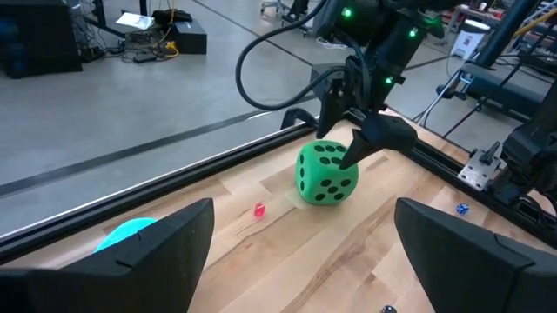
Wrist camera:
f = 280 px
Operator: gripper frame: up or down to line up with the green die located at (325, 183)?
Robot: down
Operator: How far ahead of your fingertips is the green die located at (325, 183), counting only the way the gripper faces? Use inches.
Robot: ~11.6 in
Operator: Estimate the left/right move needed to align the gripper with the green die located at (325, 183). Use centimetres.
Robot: 5.7 cm to the right
